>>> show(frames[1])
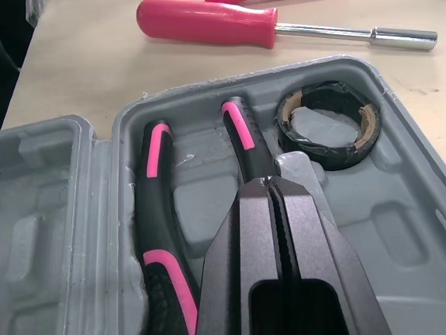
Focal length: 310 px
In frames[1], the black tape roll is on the right.
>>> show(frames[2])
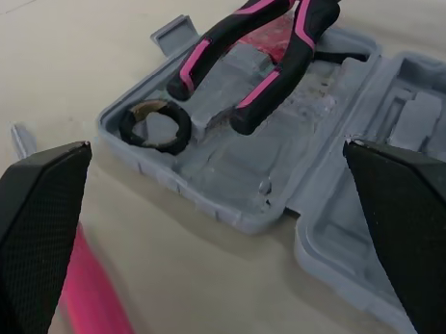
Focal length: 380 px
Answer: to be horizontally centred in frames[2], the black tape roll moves right.
